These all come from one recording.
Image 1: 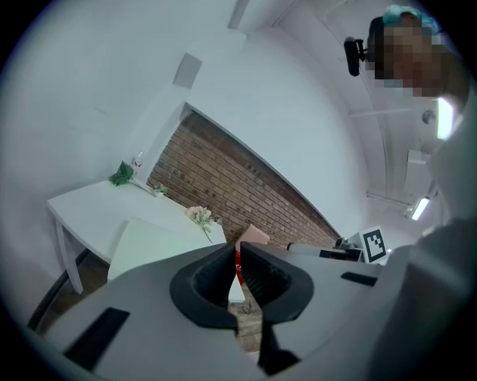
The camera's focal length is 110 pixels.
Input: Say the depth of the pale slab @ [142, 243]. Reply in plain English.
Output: The pale slab @ [142, 243] has a depth from the camera of 31.8 centimeters.
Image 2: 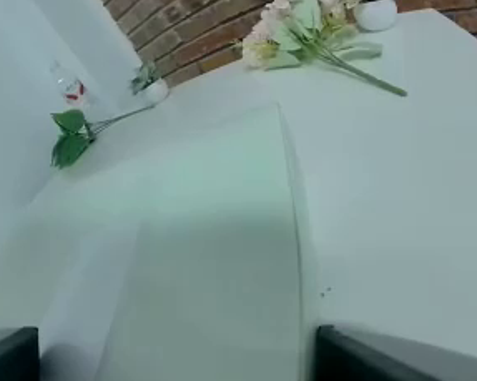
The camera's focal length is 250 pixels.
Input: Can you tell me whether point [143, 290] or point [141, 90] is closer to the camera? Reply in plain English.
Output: Between point [143, 290] and point [141, 90], the lens is nearest to point [143, 290].
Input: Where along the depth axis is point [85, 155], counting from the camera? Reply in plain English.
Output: The distance from the camera to point [85, 155] is 50.5 centimeters.
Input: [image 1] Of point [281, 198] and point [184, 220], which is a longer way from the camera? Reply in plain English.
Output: Seen from the camera, of point [281, 198] and point [184, 220] the further one is point [281, 198].
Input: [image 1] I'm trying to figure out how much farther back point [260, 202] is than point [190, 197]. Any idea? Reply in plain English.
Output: The depth of point [260, 202] exceeds that of point [190, 197] by 23.7 centimeters.
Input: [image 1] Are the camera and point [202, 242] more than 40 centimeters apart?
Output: Yes
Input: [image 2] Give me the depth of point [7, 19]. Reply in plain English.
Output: Relative to the camera, point [7, 19] sits at a depth of 46.1 centimeters.
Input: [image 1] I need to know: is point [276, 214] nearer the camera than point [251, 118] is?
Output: No
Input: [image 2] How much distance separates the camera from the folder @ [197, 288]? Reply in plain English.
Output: From the look of it, the folder @ [197, 288] is 7.5 centimeters from the camera.
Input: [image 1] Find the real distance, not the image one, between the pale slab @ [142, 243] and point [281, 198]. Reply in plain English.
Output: The segment joining the pale slab @ [142, 243] and point [281, 198] has a length of 131.3 centimeters.
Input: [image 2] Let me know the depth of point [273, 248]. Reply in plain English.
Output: The camera depth at point [273, 248] is 7.8 centimeters.
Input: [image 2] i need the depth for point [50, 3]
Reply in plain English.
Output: Measured from the camera, point [50, 3] is 48.4 centimeters away.
